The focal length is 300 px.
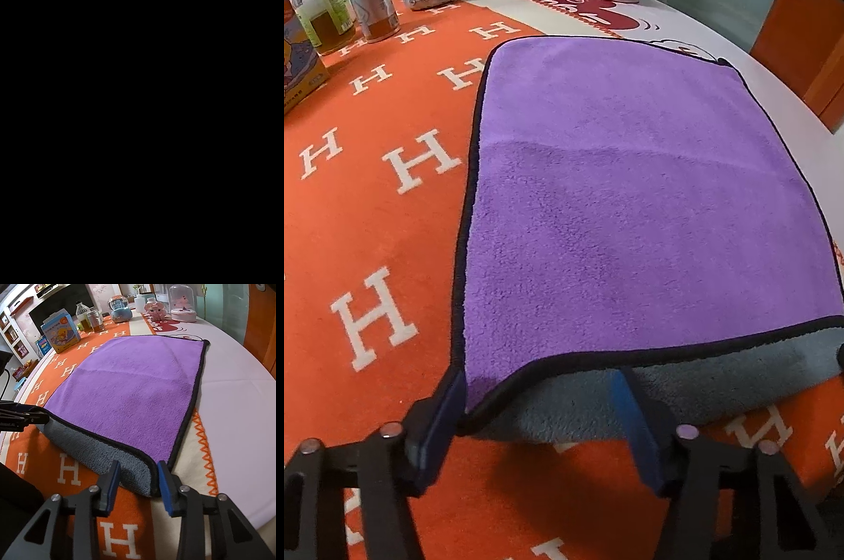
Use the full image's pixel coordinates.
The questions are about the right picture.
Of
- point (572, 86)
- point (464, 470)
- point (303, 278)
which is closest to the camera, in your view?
point (464, 470)

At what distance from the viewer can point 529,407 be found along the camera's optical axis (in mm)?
106

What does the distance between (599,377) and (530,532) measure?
9.1 centimetres

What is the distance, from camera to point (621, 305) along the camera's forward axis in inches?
5.63

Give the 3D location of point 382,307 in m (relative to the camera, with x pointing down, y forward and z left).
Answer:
(0.014, 0.137, 0.098)

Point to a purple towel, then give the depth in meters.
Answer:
(634,203), 0.163 meters

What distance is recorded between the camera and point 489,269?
143 mm

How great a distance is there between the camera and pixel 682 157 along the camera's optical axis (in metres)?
0.180

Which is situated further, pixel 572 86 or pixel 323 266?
pixel 572 86

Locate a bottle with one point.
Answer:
(320, 15)

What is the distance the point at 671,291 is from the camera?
0.147 m

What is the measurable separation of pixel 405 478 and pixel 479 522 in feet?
0.287

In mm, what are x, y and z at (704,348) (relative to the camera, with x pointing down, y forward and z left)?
(31, 128, -68)

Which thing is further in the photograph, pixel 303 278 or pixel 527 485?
pixel 303 278

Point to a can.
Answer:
(374, 6)

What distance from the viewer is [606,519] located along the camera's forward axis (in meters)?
0.112

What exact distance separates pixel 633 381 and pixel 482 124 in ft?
0.588

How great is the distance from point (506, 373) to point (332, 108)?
308 mm

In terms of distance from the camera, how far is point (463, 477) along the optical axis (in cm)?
11.4

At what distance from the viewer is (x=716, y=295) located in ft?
0.491
